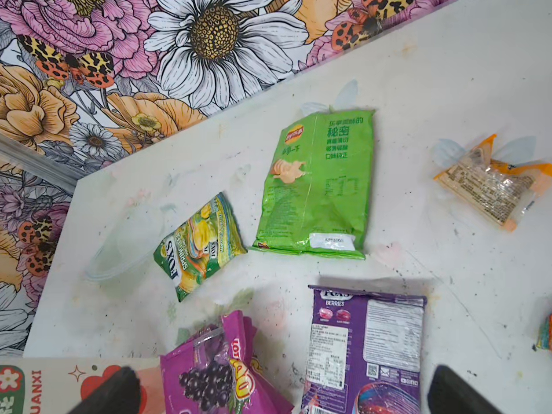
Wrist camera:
If the purple packet at pixel column 362, row 377 rolls and bumps the magenta packet at pixel column 227, row 410, does the magenta packet at pixel column 227, row 410 get pushed right or left as the camera sees it? Answer: left
Which way would a fan aimed from the purple packet at pixel column 362, row 377 at the magenta packet at pixel column 227, row 410 push the air, right or left as seen by the camera? Answer: left
If I crop the image to keep only what lies left of the gripper, will the large light-green packet at pixel column 315, row 212 still be in the crop? Answer: no
To place a cup beside the large light-green packet at pixel column 315, row 212 on the side away from the fruit packet at pixel column 203, row 243, should it go left or right of the large light-green packet at pixel column 315, row 212 in the image? Answer: right
During a left-to-right gripper sweep in the camera's view, is the fruit packet at pixel column 203, row 243 reached after or before the gripper's present spot? Answer: before
